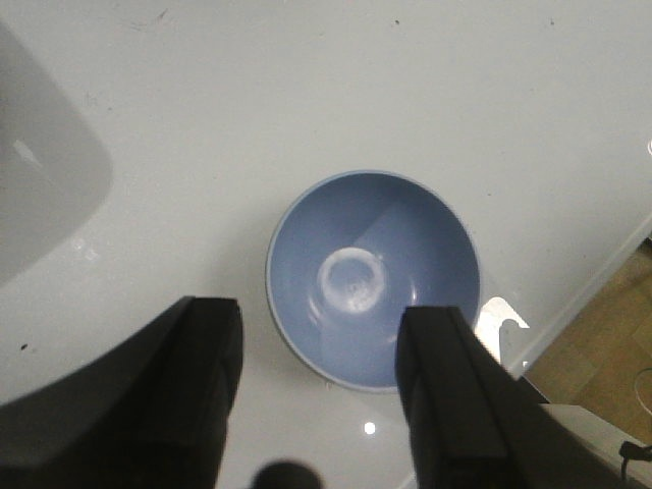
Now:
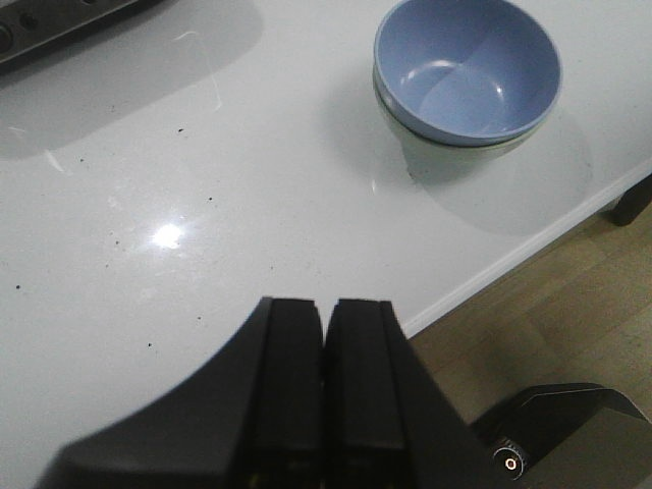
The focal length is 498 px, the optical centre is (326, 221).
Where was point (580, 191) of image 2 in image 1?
hidden
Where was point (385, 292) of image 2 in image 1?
out of view
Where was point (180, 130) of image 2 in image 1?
[19, 353]
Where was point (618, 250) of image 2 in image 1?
hidden
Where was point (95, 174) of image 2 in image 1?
out of view
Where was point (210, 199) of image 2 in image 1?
hidden
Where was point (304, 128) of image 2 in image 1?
hidden
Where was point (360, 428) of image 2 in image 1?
on the gripper
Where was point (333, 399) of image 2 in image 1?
on the gripper
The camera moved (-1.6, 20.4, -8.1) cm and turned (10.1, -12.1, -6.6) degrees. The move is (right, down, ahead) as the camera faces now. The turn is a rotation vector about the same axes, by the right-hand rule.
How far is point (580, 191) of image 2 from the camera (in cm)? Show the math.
Same point in image 1: hidden, so can't triangulate
Estimated depth ≈ 38.2 cm
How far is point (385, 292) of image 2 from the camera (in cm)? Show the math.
Same point in image 1: out of view, so can't triangulate
Estimated depth ≈ 35.8 cm
